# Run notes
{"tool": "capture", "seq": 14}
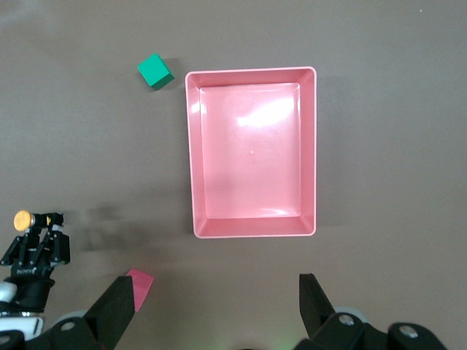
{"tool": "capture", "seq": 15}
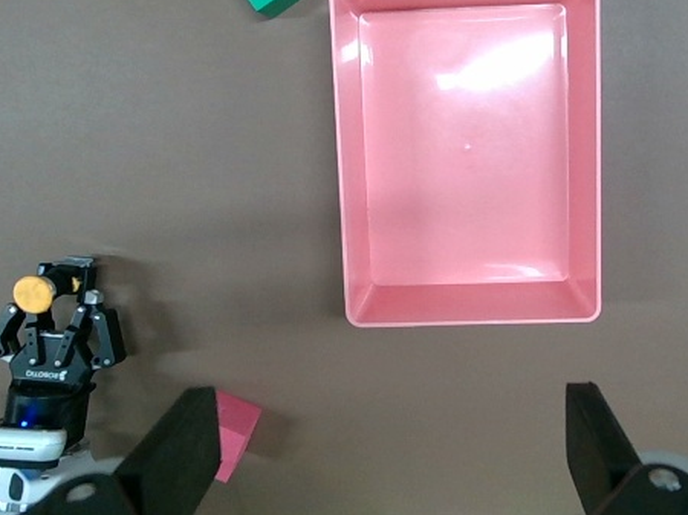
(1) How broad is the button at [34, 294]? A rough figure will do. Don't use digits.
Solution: four centimetres
